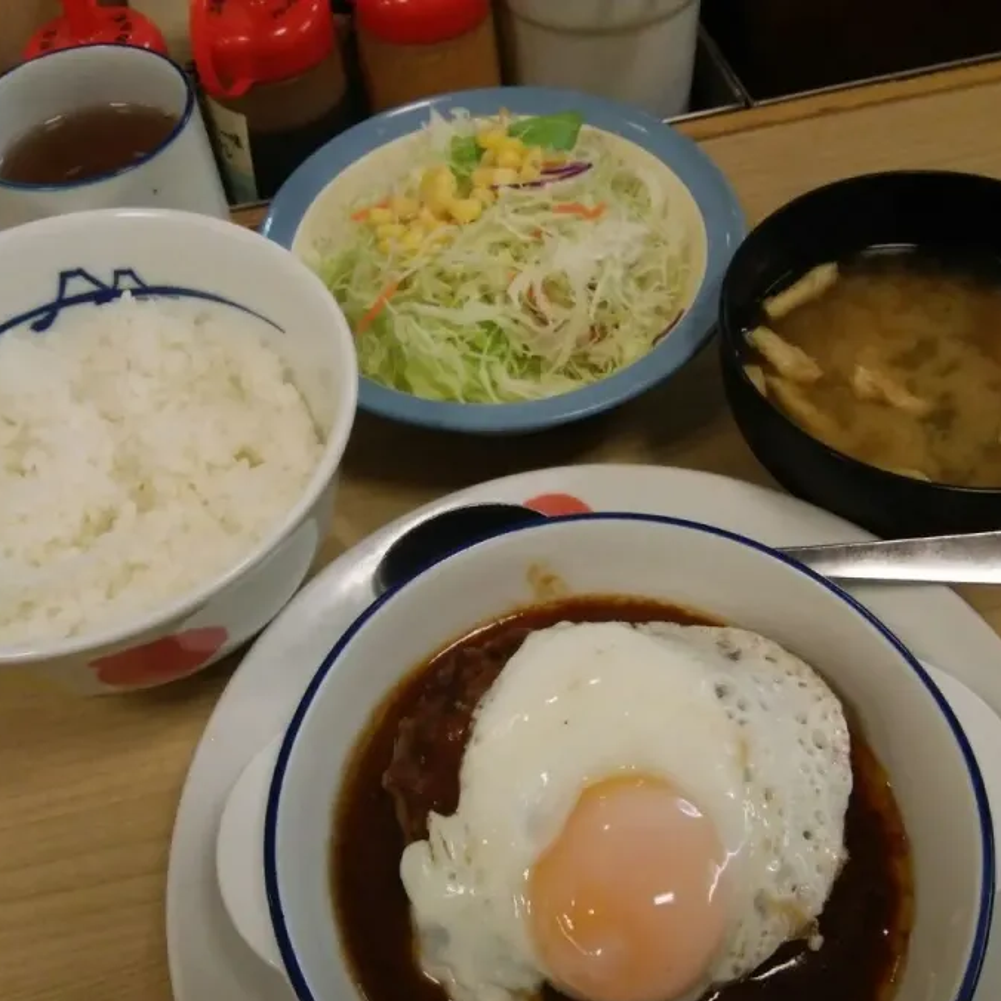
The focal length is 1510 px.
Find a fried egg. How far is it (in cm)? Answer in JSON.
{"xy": [631, 822], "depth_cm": 33.2}
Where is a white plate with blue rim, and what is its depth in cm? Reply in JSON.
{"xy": [613, 136], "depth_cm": 48.2}
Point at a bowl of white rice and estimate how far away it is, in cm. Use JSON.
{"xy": [71, 450], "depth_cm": 40.1}
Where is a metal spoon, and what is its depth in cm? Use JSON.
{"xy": [831, 563], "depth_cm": 36.9}
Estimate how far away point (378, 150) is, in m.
0.485
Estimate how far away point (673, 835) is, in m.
0.330
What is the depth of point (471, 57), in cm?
50.8
